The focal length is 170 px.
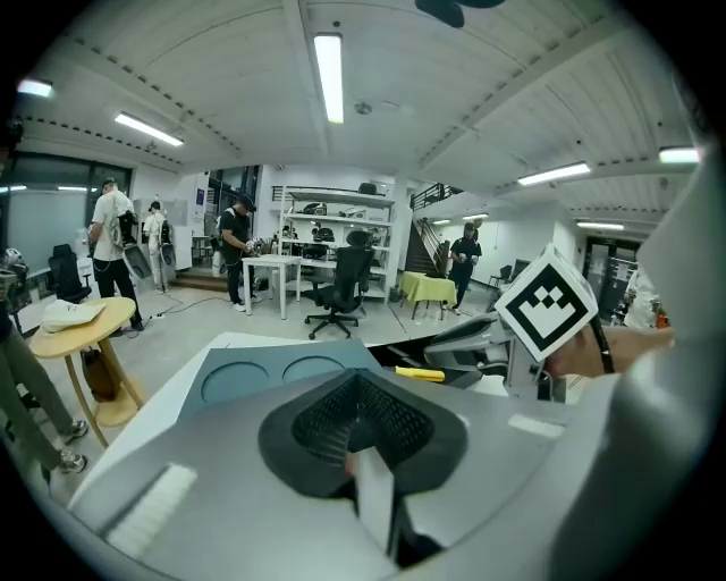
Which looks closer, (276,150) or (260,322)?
(260,322)

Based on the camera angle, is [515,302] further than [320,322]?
No

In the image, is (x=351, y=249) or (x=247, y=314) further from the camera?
(x=247, y=314)

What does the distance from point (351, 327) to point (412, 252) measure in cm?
515.2

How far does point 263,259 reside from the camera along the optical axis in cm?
204.3

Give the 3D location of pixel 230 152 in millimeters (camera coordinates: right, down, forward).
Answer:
(-2630, -2787, 2463)

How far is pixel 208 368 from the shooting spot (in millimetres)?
165

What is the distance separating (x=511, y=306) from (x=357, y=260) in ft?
5.383

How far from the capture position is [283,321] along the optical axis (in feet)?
6.905

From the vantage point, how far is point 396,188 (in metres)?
3.235

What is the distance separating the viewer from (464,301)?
3919mm

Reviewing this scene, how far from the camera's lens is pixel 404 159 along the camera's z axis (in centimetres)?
305.8

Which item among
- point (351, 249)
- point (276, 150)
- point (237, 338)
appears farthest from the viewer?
point (276, 150)

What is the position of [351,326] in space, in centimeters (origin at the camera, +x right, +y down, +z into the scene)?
(-10.5, 50.3, 222.1)

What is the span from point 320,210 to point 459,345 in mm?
3080

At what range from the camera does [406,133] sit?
7.115ft

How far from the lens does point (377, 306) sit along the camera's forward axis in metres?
3.052

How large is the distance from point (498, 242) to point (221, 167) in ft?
26.371

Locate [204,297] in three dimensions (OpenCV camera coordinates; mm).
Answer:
(-2716, 173, 2419)

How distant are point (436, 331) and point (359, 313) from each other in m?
1.191

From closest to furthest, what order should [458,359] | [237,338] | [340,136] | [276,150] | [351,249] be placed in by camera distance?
[458,359], [237,338], [351,249], [340,136], [276,150]

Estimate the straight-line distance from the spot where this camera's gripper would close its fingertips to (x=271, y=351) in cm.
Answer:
18.5

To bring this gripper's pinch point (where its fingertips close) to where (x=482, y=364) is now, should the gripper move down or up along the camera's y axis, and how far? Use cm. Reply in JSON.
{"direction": "down", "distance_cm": 2.9}

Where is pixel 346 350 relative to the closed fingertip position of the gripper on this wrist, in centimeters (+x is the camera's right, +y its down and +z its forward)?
(-2.8, 4.4, 14.9)

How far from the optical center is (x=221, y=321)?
5.984 ft

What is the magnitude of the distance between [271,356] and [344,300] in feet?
5.073

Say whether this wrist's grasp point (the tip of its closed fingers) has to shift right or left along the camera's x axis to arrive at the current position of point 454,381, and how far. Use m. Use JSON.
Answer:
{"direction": "right", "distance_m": 0.142}
